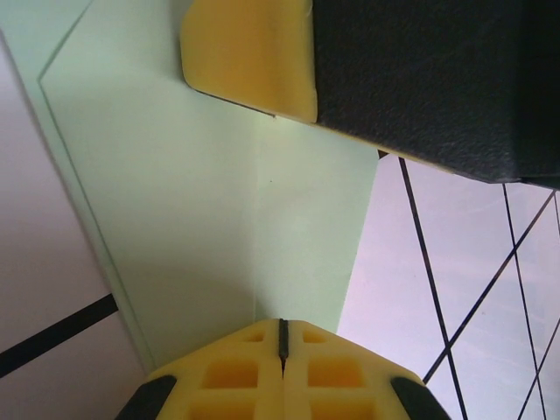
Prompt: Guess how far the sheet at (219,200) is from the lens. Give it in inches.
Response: Approximately 3.5 in.

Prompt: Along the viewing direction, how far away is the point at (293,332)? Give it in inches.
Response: Approximately 3.2 in.

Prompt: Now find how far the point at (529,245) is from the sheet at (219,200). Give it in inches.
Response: Approximately 9.6 in.

